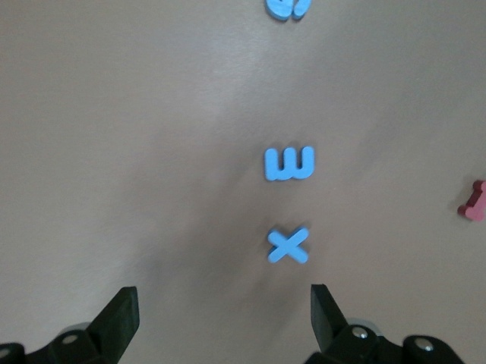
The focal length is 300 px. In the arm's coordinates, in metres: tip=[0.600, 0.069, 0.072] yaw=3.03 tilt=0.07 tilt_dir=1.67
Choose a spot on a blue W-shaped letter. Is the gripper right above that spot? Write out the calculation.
Blue W-shaped letter: at (291, 171)
Where the gripper would land: (228, 241)
Offset right in the picture ≈ 0.048 m
Offset up in the picture ≈ 0.057 m
Picture right, in the arm's axes = (cos(yaw), sin(yaw)) = (cos(3.03), sin(3.03)) = (-0.994, 0.111)
Picture up, in the arm's axes = (-sin(yaw), cos(yaw)) = (-0.111, -0.994)
Move = offset right * picture right + offset up * picture up = 0.048 * (-0.994, 0.111) + 0.057 * (-0.111, -0.994) = (-0.054, -0.051) m
New position = tip + move = (0.600, 0.069) + (-0.054, -0.051) = (0.546, 0.018) m
Distance to move = sqrt((-0.054)^2 + (-0.051)^2) = 0.074 m
Lined up (within 0.02 m)? 0.074 >= 0.02, so no
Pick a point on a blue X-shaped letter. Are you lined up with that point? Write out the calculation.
Blue X-shaped letter: at (285, 246)
Where the gripper would land: (228, 241)
Offset right in the picture ≈ 0.045 m
Offset up in the picture ≈ -0.003 m
Picture right, in the arm's axes = (cos(yaw), sin(yaw)) = (cos(3.03), sin(3.03)) = (-0.994, 0.111)
Picture up, in the arm's axes = (-sin(yaw), cos(yaw)) = (-0.111, -0.994)
Move = offset right * picture right + offset up * picture up = 0.045 * (-0.994, 0.111) + (-0.003) * (-0.111, -0.994) = (-0.044, 0.008) m
New position = tip + move = (0.600, 0.069) + (-0.044, 0.008) = (0.556, 0.077) m
Distance to move = sqrt((-0.044)^2 + 0.008^2) = 0.045 m
Lined up (within 0.02 m)? 0.045 >= 0.02, so no
